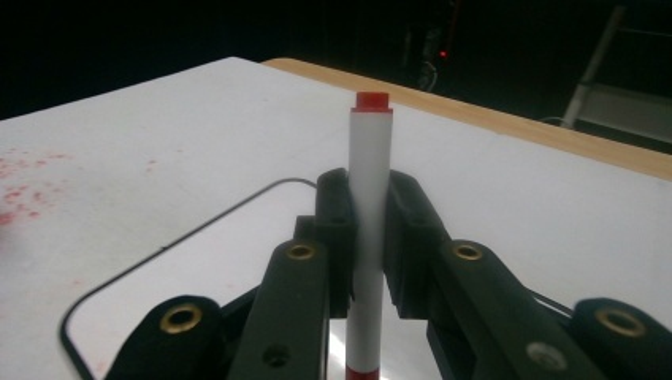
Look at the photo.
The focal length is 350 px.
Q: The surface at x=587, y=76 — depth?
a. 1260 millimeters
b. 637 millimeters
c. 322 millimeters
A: a.
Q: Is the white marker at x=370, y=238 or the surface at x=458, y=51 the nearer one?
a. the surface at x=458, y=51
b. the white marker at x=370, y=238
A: b.
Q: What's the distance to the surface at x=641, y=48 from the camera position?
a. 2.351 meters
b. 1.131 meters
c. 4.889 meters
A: b.
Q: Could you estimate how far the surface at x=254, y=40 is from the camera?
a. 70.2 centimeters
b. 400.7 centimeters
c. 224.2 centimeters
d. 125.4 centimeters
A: d.
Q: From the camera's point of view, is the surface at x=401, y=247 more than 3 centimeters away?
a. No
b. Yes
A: b.
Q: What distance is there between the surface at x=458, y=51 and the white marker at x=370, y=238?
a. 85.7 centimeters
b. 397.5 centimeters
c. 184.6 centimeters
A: c.
